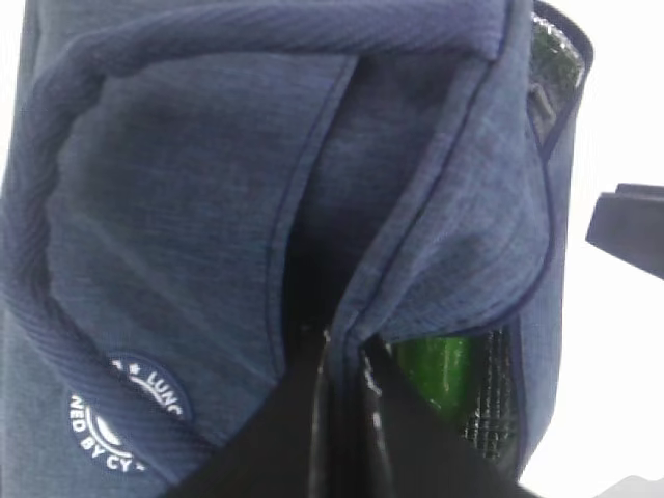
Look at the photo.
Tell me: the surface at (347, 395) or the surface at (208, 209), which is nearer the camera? The surface at (347, 395)
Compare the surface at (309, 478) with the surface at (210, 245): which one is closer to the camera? The surface at (309, 478)
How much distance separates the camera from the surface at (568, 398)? 40.7 cm
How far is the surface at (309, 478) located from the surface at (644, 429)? 50.8 cm
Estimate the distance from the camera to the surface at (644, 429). 46.1 cm
